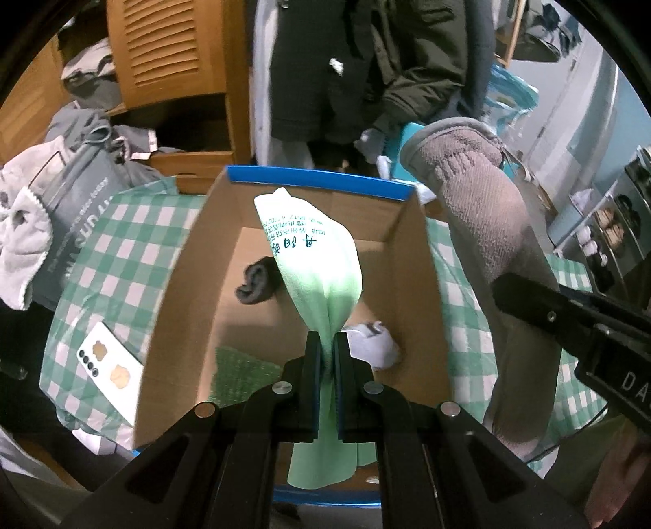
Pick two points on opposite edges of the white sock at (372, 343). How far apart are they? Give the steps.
True span ≈ 5.1 cm
Edges: (365, 323), (381, 370)
Span in the image = sqrt((381 - 365)^2 + (370 - 323)^2) = 50 px
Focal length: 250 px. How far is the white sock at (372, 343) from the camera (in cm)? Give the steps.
Distance from the camera = focal length * true span / span in the image = 250 * 5.1 / 50 = 25.5 cm
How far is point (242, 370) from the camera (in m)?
0.228
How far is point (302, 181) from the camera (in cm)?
27.2
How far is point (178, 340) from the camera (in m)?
0.199
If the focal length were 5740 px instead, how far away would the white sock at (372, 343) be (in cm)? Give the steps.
Distance from the camera = focal length * true span / span in the image = 5740 * 5.1 / 50 = 585.5 cm
